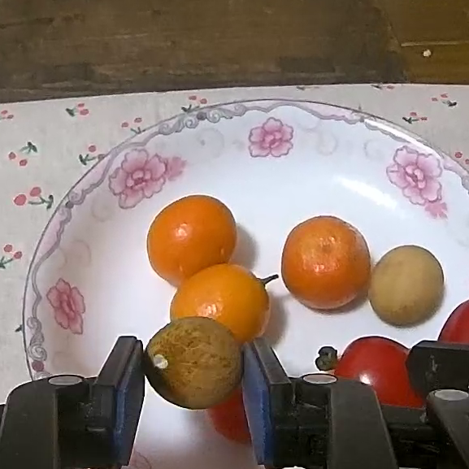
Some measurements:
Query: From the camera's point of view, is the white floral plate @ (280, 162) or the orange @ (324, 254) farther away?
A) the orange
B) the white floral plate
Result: B
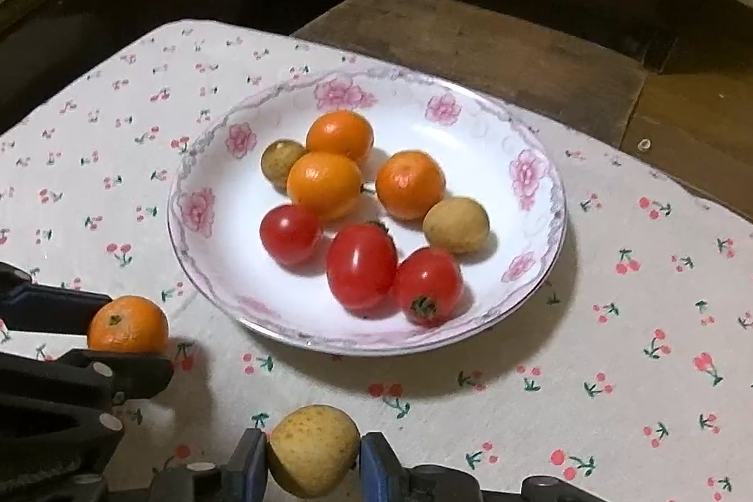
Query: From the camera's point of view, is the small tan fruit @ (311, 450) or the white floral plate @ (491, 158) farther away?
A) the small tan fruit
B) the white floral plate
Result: B
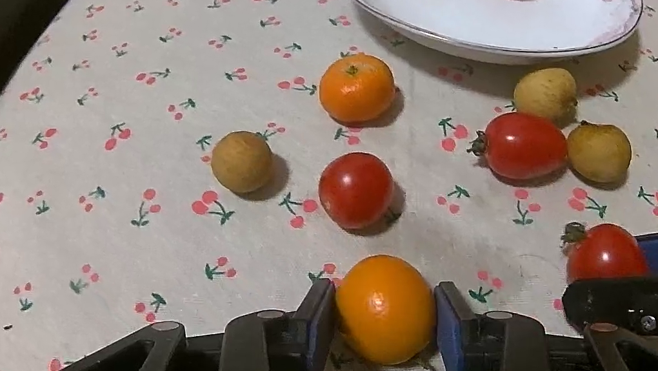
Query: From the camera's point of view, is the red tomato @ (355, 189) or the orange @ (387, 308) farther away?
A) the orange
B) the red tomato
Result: B
